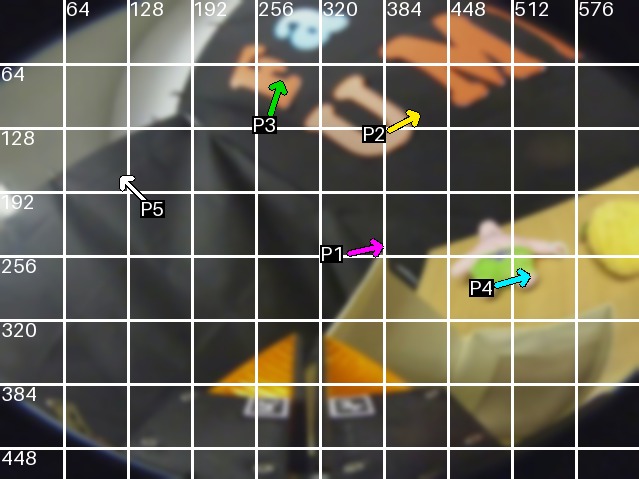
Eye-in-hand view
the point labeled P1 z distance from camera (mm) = 1041
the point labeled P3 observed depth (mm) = 724
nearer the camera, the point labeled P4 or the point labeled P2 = point labeled P4
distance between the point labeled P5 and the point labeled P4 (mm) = 1138
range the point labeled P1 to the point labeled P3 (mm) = 786
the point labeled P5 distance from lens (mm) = 699
